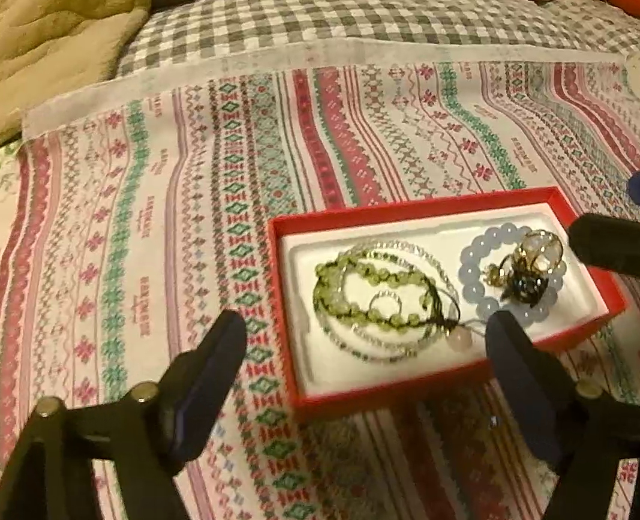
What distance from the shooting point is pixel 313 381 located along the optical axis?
154 millimetres

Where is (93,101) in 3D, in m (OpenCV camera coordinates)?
(-0.224, -0.142, 0.283)

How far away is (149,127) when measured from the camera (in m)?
0.297

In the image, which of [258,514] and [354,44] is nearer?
[258,514]

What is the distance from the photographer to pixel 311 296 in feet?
0.596

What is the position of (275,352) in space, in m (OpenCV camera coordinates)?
(-0.025, 0.052, 0.200)

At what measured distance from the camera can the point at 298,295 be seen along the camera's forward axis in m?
0.178

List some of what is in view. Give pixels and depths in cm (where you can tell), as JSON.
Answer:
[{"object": "green bead bracelet", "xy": [373, 291]}, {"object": "shallow red jewelry box", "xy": [439, 365]}, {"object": "striped embroidered cloth", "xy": [152, 264], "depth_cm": 22.7}, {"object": "gingham bedspread", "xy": [320, 18], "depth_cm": 34.2}]

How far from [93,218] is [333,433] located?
9.35 inches

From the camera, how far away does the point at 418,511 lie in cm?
15.2

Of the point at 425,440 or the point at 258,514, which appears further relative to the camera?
the point at 425,440

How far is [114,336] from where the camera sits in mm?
202

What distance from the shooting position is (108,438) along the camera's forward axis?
2.61 inches

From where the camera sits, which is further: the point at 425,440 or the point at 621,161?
the point at 621,161

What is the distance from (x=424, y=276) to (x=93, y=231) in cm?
24.0

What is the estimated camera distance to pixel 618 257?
0.091 metres

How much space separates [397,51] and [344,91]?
0.075m

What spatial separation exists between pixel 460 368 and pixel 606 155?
30.7 centimetres
